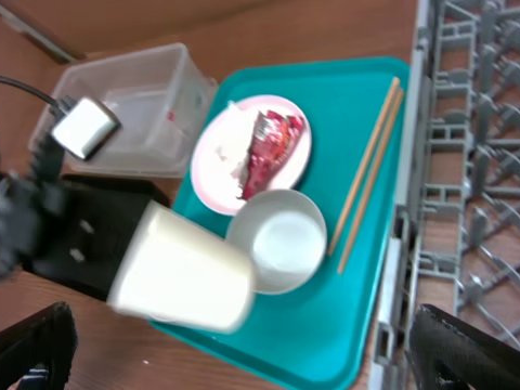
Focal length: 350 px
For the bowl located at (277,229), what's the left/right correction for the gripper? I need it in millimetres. Right: 42 mm
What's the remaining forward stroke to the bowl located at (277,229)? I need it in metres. About 0.307 m
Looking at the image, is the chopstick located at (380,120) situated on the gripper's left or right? Right
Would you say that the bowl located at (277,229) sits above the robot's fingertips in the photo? Yes
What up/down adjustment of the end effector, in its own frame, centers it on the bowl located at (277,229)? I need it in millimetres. Down: 150 mm
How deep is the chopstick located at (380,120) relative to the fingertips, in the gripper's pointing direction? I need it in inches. About 14.0 in
